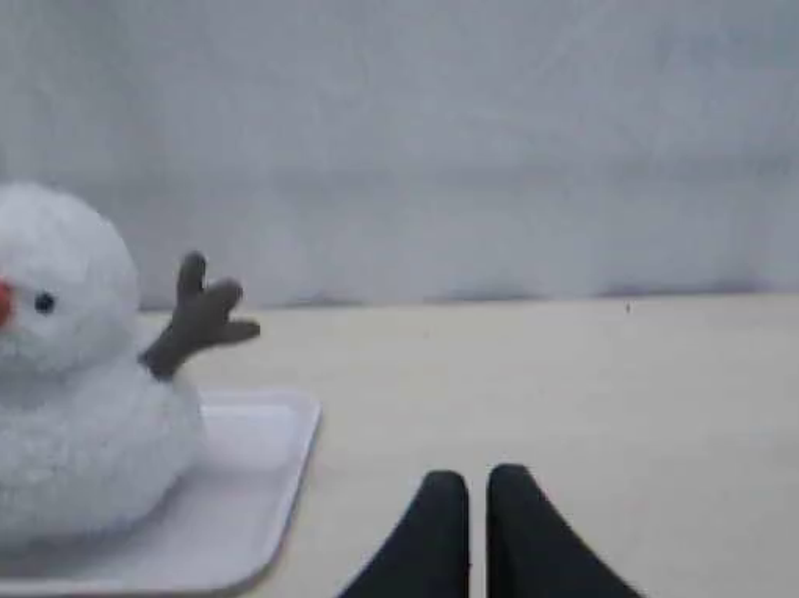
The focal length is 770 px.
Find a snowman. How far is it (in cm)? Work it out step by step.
Pixel: (46, 378)
Endpoints: (103, 218), (103, 531)
Size in the image = 531 - 218 = 313 px
Physical size ~ 16.9 cm
Distance from the camera = focal length * physical size / size in the image = 770 * 16.9 / 313 = 41.6 cm
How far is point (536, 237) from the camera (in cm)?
71.0
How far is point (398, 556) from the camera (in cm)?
8.8
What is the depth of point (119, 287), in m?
0.403
